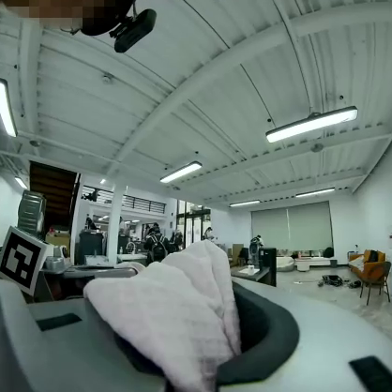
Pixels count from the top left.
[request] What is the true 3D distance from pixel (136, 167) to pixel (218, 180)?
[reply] Close to 2.26 metres.
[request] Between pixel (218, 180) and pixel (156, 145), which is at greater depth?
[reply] That's pixel (218, 180).
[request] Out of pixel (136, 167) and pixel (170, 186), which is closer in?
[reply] Pixel (136, 167), I think.
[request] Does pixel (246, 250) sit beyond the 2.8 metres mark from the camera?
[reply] Yes
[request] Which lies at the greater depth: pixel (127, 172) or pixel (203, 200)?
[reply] Looks like pixel (203, 200).
